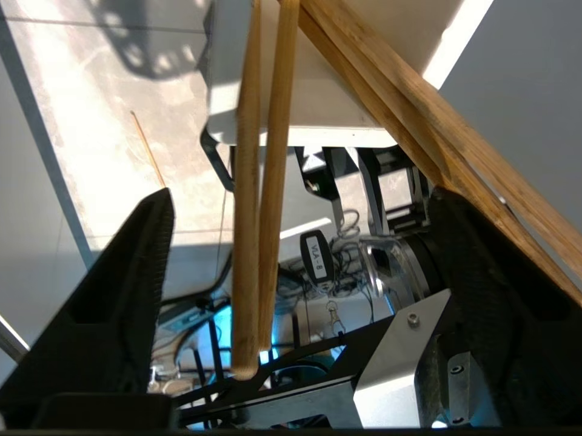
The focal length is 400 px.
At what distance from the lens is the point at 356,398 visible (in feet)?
1.05

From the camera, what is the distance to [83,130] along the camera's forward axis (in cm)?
78.7

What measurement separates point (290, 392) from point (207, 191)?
2.537 feet

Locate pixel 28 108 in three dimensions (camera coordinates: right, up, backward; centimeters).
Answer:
(-49.2, 20.5, -70.8)

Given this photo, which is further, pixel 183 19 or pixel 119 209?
pixel 119 209

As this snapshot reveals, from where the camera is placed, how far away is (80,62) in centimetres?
67.8

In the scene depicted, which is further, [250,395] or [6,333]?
[6,333]

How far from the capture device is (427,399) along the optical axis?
1.096 feet

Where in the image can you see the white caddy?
(319,91)

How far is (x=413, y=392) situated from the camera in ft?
1.04

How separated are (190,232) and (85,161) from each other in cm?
38.5

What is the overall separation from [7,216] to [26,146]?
158 millimetres

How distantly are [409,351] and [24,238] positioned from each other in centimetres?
60.5

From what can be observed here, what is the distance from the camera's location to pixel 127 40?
67.4cm

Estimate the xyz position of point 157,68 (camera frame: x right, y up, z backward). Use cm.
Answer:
(-25.1, 28.2, -73.0)

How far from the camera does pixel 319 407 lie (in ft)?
1.08

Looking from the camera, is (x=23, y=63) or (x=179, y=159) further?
(x=179, y=159)

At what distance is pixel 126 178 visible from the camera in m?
0.93
